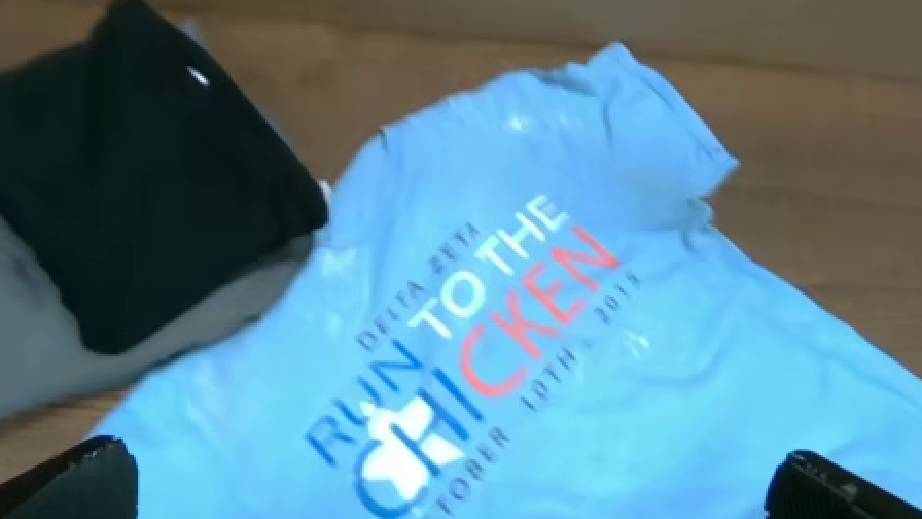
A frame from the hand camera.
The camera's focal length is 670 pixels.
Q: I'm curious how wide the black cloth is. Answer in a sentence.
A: From the image, the width of the black cloth is estimated at 18.0 cm.
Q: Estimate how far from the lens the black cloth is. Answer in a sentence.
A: From the viewpoint of this photo, the black cloth is 45.6 cm away.
